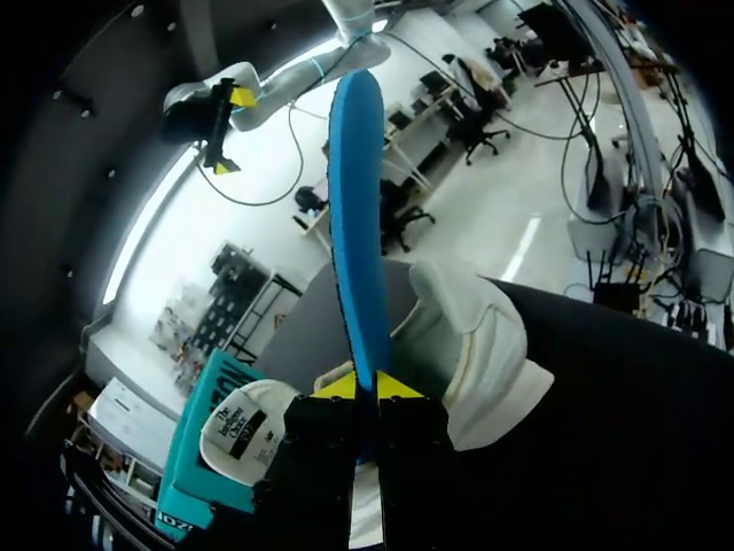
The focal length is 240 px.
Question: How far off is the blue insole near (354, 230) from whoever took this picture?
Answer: 9.0 cm

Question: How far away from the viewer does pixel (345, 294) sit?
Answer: 9.4 cm

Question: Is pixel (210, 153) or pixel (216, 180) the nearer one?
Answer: Pixel (210, 153)

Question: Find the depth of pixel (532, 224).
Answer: 117.9 cm

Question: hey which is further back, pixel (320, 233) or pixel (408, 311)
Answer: Pixel (320, 233)

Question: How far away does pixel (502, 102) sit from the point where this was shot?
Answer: 260.6 cm

